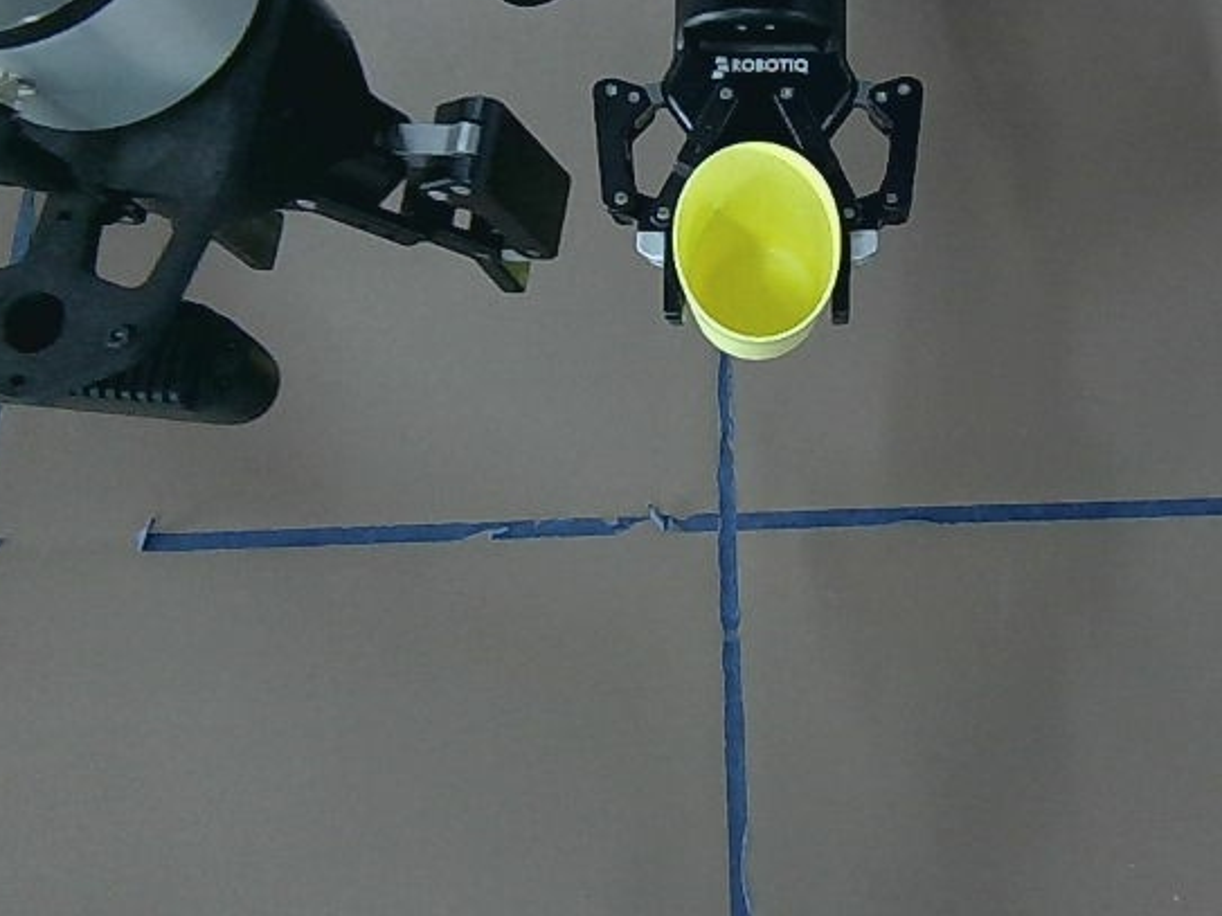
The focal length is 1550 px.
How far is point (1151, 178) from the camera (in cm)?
93.4
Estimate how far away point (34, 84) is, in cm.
34.0
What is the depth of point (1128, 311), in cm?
89.3
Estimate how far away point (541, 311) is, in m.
0.878
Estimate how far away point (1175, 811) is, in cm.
78.2
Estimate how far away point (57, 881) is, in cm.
74.9
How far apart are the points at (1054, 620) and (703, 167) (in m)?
0.327
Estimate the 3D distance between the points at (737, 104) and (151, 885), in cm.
47.3
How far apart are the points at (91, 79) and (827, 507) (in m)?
0.547
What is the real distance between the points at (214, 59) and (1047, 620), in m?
0.568
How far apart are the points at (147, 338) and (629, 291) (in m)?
0.535
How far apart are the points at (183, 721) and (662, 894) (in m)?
0.257
